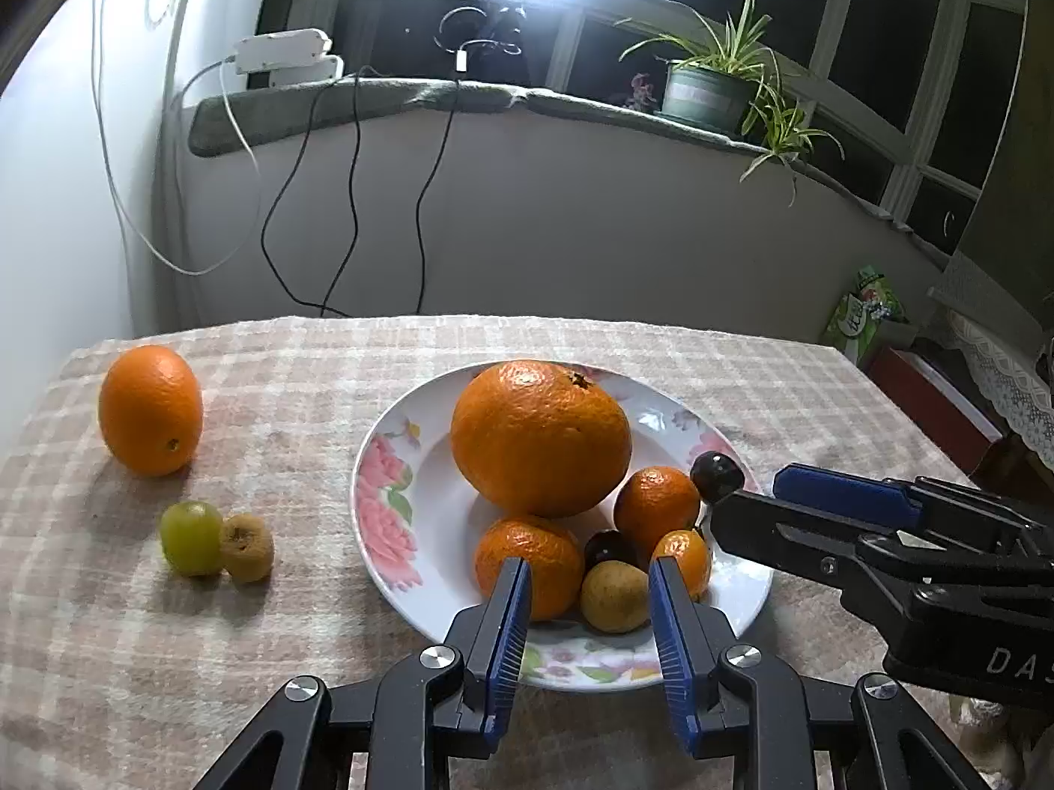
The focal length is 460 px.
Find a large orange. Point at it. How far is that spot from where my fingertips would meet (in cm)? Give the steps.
Where the fingertips would meet: at (589, 571), depth ≈ 13.1 cm
Large orange: at (538, 438), depth ≈ 15.5 cm
Ahead = object depth − fingertip depth = 15.5 − 13.1 = 2.4 cm
Right of the fingertips ≈ -1.7 cm
Down from the fingertips ≈ -3.9 cm
Straight-line distance = √(ahead² + right² + down²) = √(2.4² + (-1.7)² + (-3.9)²) = 4.9 cm
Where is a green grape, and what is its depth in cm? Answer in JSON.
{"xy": [201, 529], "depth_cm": 13.2}
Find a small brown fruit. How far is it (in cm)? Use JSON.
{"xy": [247, 547], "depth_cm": 13.7}
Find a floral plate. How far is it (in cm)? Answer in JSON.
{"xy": [418, 516], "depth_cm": 17.2}
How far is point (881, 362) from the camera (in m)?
0.80
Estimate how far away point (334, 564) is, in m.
0.16
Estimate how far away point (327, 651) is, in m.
0.14
